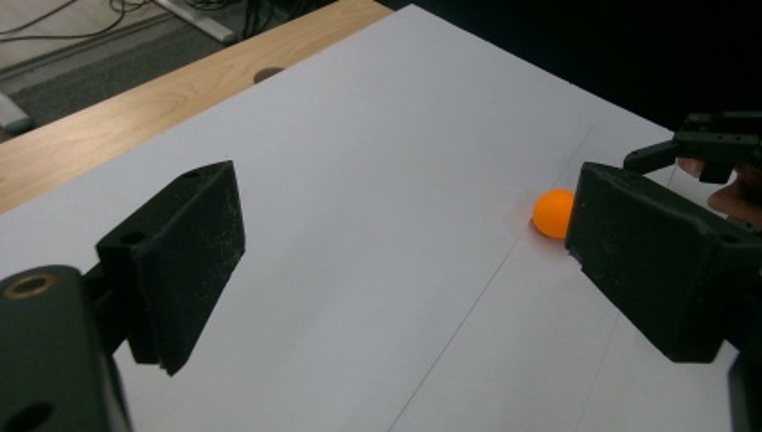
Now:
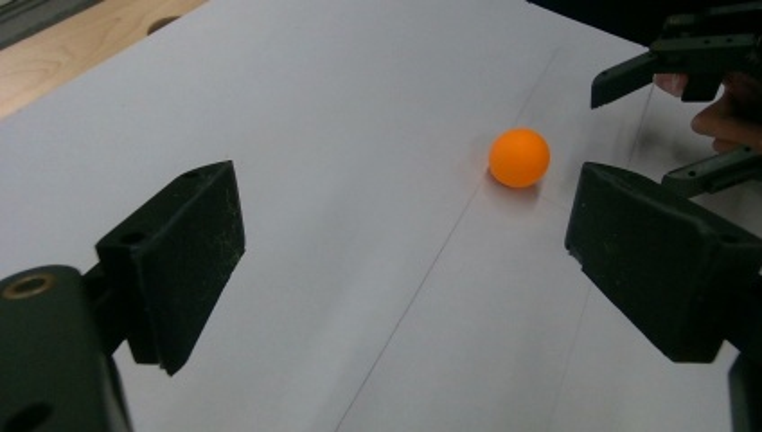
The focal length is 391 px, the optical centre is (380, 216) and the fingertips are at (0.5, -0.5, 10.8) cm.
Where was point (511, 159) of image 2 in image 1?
[551, 213]
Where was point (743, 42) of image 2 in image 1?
[749, 141]
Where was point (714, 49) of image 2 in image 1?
[726, 144]
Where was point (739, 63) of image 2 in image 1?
[747, 157]
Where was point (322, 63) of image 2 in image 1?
[396, 120]
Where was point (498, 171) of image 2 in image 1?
[540, 223]
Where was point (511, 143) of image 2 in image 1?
[552, 200]
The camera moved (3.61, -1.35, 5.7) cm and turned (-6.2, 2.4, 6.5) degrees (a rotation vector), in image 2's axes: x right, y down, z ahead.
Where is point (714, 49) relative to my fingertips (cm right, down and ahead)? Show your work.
Same point in image 1: (726, 144)
Lens distortion: small, but there's too little parallax to triangulate reliably
Depth by eye ≈ 23.0 cm
Right of the camera ≈ 19.8 cm
Down from the camera ≈ -9.9 cm
Offset = (right, down, depth) − fingertips = (19.8, -9.9, 23.0) − (0.5, -0.5, 10.8) = (19.3, -9.4, 12.2) cm
Would the fingertips close on that exact spot? no
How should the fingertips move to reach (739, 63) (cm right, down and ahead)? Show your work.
Same point in image 1: (747, 157)
Lens distortion: small
Corrected for the turn = (747, 157) rotated by (6.2, -2.4, -6.5) degrees = (716, 76)
Disparity in x = 716 − 739 = -23 px
Pixels from centre = 716 − 380 = 336 px
Depth = (focal length × move right − pixels from centre × move ahead) ÷ disparity = (391 × 3.61 − 336 × 5.7) ÷ (-23) = (1411.51 − 1915.2) ÷ (-23) = -503.69 ÷ (-23) = 21.9 cm
Right of the camera = (x − centre x) × depth ÷ focal length = (739 − 380) × 21.9 ÷ 391 = 20.1 cm
Down from the camera = (y − centre y) × depth ÷ focal length = (63 − 216) × 21.9 ÷ 391 = -8.6 cm
Offset = (right, down, depth) − fingertips = (20.1, -8.6, 21.9) − (0.5, -0.5, 10.8) = (19.6, -8.1, 11.1) cm
Would the fingertips close on that exact spot? no
